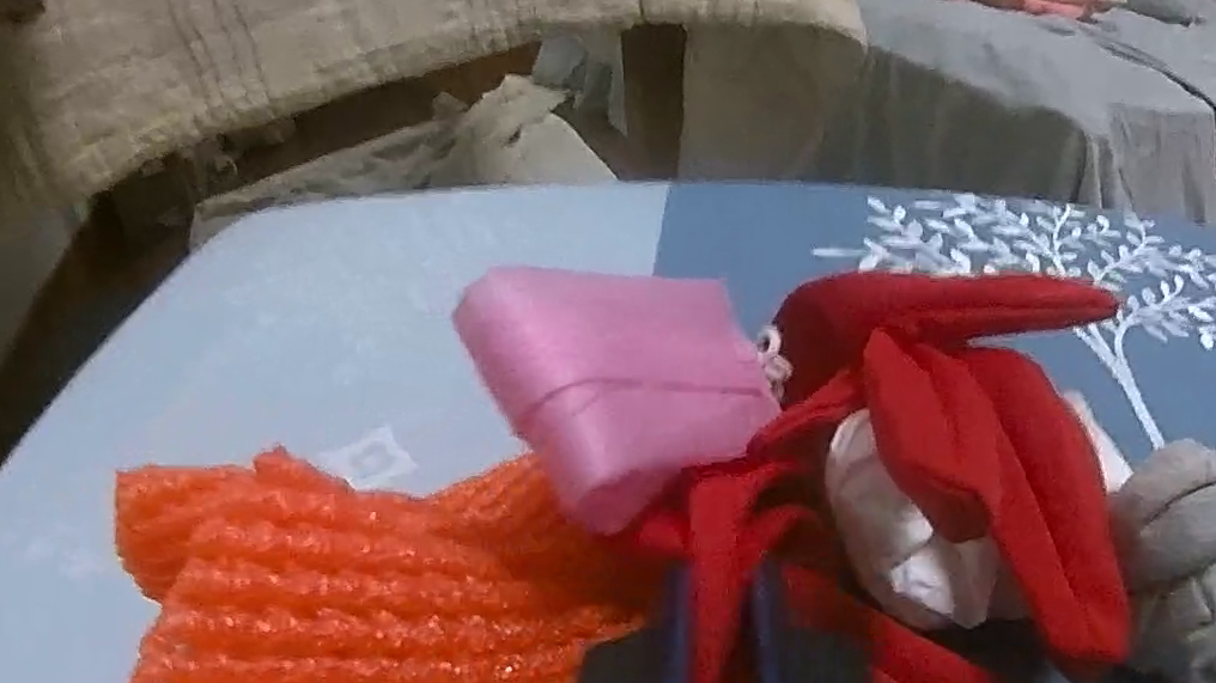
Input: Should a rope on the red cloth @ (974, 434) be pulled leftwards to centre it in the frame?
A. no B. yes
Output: B
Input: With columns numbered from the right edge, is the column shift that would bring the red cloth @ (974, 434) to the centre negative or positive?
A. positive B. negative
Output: A
